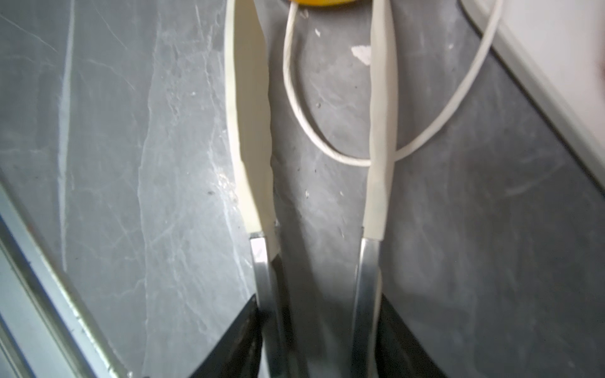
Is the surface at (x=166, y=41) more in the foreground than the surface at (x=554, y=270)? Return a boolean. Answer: false
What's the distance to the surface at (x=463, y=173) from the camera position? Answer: I'd say 9.5 cm.
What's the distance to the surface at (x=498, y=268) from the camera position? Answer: Close to 9.3 cm.
